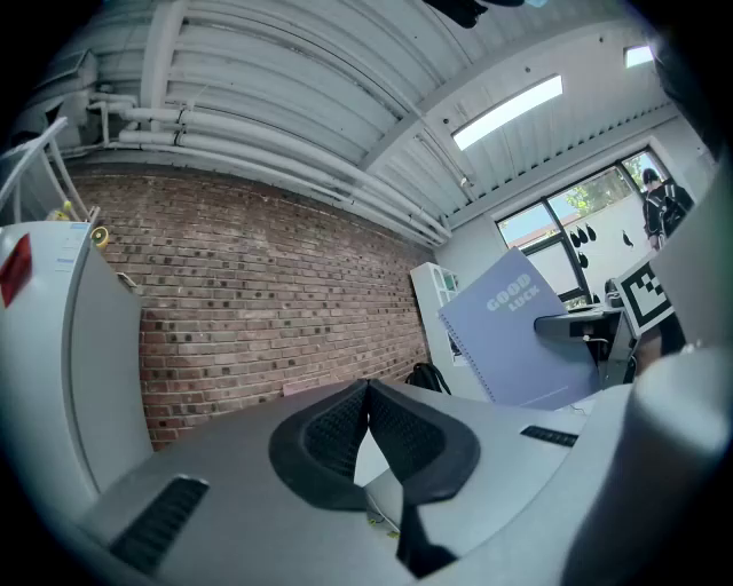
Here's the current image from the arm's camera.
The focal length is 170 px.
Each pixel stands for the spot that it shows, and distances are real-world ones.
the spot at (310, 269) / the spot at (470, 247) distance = 256 cm
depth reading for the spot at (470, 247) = 256 cm
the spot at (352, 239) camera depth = 166 cm
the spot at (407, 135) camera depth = 118 cm
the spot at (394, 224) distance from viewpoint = 221 cm
